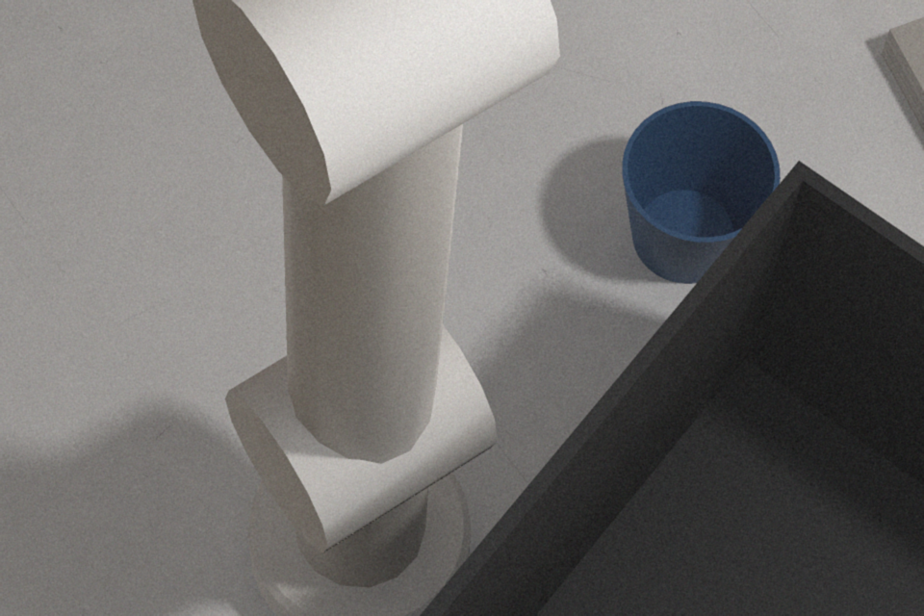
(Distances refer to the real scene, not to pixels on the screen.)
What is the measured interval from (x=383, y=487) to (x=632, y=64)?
1.385ft

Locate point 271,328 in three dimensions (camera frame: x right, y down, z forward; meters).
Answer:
(-0.105, 0.011, 1.559)

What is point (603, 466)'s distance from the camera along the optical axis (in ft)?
4.54

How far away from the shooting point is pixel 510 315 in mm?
1568

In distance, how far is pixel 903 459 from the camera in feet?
5.00

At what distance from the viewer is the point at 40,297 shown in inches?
61.47

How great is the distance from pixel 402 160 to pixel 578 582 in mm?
529

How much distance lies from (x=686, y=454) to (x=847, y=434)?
3.54 inches

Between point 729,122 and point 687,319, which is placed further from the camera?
point 729,122

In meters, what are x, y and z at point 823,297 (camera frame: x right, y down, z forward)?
(0.185, -0.005, 1.441)

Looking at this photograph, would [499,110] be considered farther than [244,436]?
Yes

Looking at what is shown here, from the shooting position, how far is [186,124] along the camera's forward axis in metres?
1.61

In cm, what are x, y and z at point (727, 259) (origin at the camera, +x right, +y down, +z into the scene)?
(12.7, -2.3, 134.2)

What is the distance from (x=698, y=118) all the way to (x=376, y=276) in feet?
1.56

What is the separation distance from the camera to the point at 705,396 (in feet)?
4.98

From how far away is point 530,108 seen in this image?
162.3cm

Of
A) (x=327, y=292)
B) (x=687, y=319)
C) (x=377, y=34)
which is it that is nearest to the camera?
(x=377, y=34)

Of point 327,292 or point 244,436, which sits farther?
point 244,436

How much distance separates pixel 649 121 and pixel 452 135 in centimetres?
50.9

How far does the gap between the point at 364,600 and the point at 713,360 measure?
0.22 metres

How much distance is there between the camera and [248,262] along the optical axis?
157.5 centimetres

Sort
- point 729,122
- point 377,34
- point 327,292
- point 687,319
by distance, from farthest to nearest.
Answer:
point 729,122
point 687,319
point 327,292
point 377,34

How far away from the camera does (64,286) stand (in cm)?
156.5
